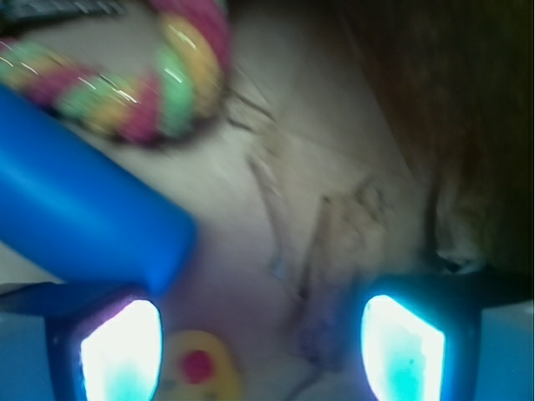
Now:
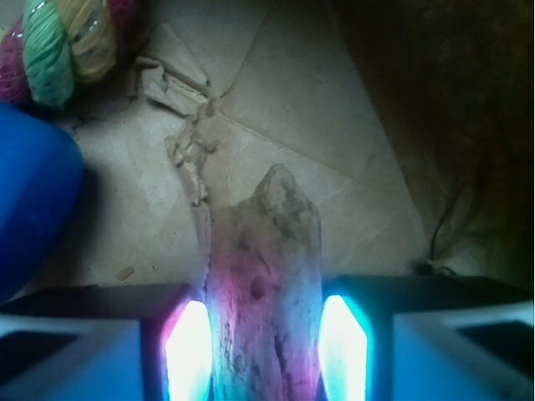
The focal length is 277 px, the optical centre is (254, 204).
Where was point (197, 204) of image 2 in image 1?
[267, 188]
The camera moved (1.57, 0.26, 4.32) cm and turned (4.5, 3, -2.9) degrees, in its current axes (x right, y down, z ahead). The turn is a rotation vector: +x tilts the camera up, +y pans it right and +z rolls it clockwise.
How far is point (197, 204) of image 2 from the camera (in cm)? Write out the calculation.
Same point in image 1: (267, 188)
Lens distortion: small
Corrected for the turn = (267, 188) rotated by (-4.5, -3, 2.9) degrees = (253, 210)
Disparity in x = 253 - 197 = 56 px
Pixels from centre = 253 - 254 = -1 px
Depth = (focal length * move right - pixels from centre * move ahead) / disparity = (277 * 1.57 - (-1) * 4.32) / 56 = (434.89 - (-4.32)) / 56 = 439.21 / 56 = 7.8 cm
